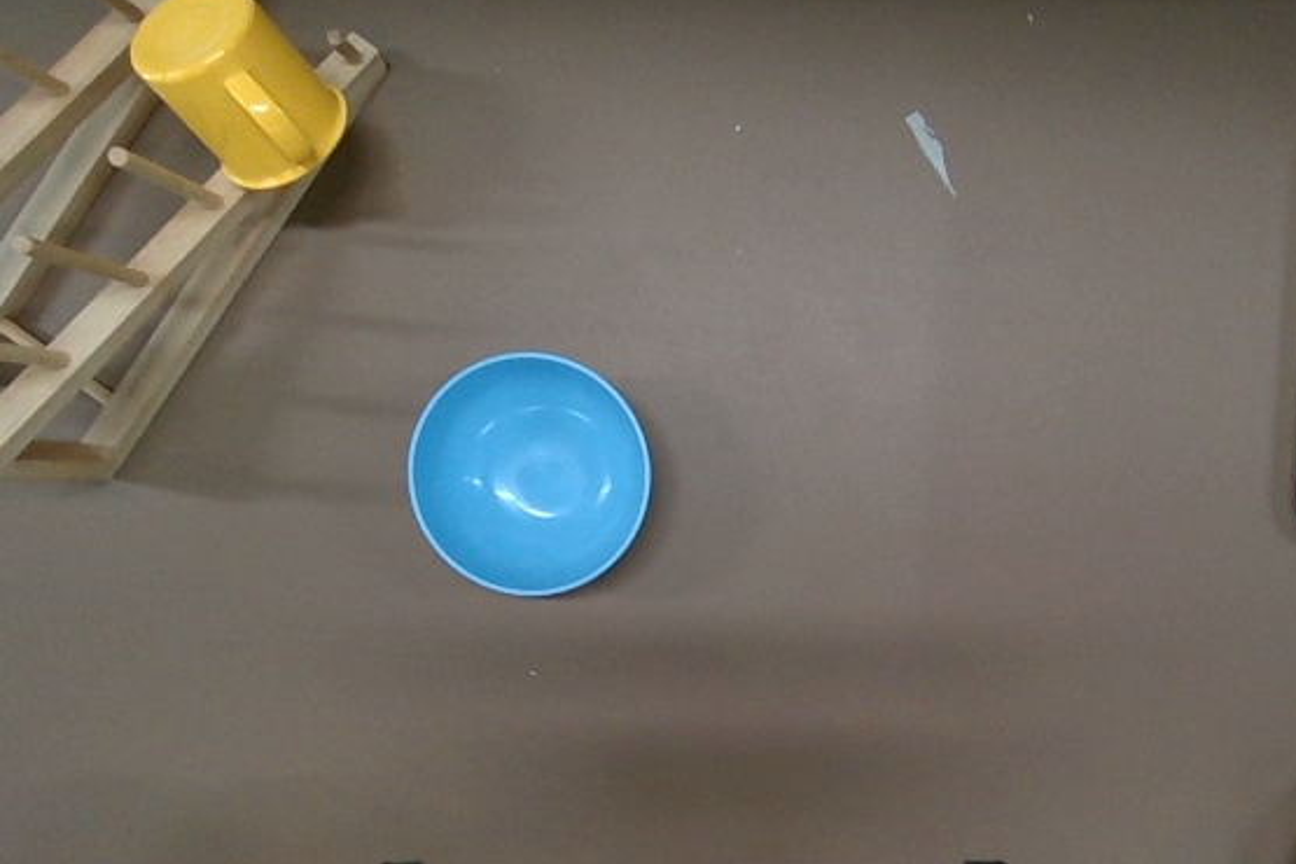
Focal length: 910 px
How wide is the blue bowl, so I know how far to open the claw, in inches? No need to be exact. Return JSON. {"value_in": 5}
